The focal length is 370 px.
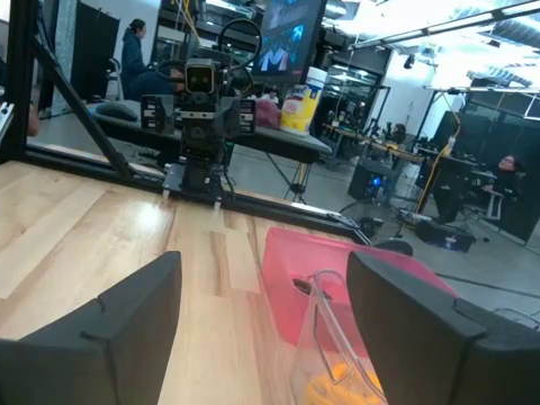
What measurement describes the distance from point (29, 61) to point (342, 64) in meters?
5.46

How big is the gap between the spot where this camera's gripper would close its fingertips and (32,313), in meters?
0.31

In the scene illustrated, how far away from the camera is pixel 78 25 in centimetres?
458.7

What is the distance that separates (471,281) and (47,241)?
12.035ft

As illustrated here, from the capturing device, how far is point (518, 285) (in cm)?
367.9

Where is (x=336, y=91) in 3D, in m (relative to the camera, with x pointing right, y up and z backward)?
(0.962, 1.625, -5.471)

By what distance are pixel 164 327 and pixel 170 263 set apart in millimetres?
16

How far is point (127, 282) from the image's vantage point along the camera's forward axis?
78 millimetres

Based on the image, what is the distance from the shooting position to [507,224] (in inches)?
205.19

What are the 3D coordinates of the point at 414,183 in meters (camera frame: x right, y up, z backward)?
(1.891, 0.244, -5.021)

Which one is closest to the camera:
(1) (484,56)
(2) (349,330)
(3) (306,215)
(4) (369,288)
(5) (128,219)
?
(4) (369,288)

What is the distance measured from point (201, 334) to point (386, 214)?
2908mm

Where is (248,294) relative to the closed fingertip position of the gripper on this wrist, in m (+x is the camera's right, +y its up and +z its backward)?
(-0.029, -0.100, -0.362)

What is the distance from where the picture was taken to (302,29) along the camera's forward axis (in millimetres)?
1045

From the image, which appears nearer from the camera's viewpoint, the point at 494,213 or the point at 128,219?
the point at 128,219

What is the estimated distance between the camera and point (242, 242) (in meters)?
0.62

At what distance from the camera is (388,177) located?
4.95m

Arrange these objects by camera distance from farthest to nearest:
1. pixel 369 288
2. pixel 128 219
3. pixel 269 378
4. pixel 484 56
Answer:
pixel 484 56 → pixel 128 219 → pixel 269 378 → pixel 369 288

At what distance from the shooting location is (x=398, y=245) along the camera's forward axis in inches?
29.11

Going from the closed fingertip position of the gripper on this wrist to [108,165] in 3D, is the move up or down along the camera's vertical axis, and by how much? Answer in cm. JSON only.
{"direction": "up", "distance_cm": 9.5}

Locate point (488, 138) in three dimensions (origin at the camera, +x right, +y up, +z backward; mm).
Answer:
(2907, 849, -5168)

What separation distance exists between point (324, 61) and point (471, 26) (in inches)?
135.99

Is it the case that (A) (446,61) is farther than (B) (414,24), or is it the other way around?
(A) (446,61)

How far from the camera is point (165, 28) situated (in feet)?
15.80

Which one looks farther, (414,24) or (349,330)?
(414,24)

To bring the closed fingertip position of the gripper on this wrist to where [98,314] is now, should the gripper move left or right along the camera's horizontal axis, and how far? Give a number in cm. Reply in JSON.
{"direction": "left", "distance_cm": 3.0}

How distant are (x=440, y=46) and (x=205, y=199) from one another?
552.6 centimetres
